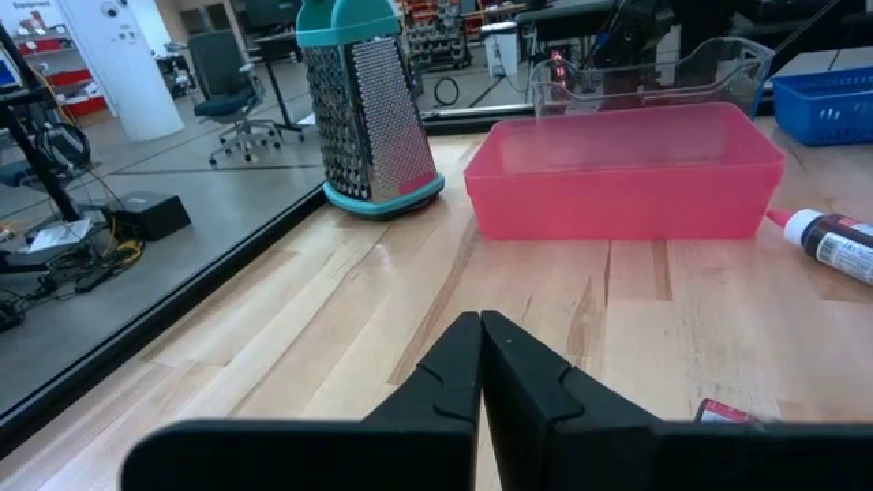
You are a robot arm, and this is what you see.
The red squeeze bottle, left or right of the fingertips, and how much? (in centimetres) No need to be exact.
26 cm right or so.
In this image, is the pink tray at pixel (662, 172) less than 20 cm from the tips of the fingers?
no
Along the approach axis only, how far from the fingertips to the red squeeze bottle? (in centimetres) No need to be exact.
Close to 19 cm.
